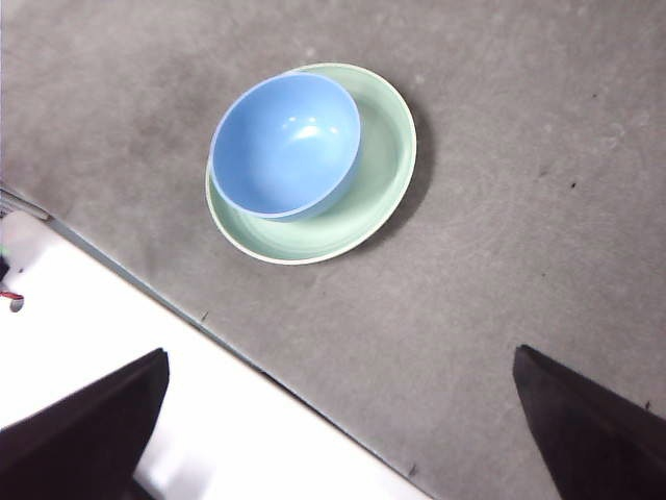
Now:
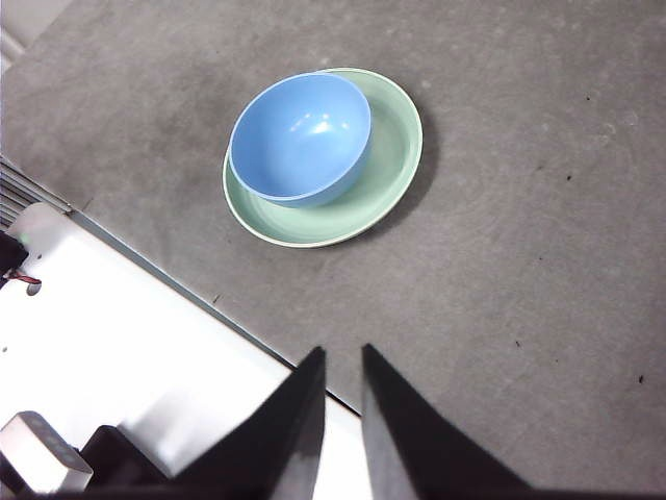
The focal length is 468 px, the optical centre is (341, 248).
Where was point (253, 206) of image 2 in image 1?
[240, 220]
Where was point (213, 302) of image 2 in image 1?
[202, 319]
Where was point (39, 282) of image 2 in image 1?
[21, 298]
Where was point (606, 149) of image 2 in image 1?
[613, 153]
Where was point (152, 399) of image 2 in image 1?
hidden
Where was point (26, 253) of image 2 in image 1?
[7, 267]
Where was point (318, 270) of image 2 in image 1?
[310, 286]
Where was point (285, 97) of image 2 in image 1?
[268, 99]
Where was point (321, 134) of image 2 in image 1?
[308, 139]
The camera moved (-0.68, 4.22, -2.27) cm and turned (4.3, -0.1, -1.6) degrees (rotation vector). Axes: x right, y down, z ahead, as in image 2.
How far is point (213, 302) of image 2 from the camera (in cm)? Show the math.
In image 1: (202, 319)
Lens distortion: small
Without the rotation = (202, 319) rotated by (-4.3, 0.1, 1.6) degrees = (198, 351)
Parallax in y = 351 − 302 = 49 px
Pixels from centre = 351 − 248 = 103 px
Depth = (focal length × move down − pixels from centre × move ahead) / parallax = (468 × 4.22 − 103 × (-2.27)) / 49 = (1974.96 − (-233.81)) / 49 = 2208.77 / 49 = 45.1 cm
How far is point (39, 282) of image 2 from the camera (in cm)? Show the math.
In image 1: (21, 298)
Lens distortion: small
Without the rotation = (21, 298) rotated by (-4.3, 0.1, 1.6) degrees = (17, 325)
Parallax in y = 325 − 282 = 43 px
Pixels from centre = 325 − 248 = 77 px
Depth = (focal length × move down − pixels from centre × move ahead) / parallax = (468 × 4.22 − 77 × (-2.27)) / 43 = (1974.96 − (-174.79)) / 43 = 2149.75 / 43 = 50.0 cm
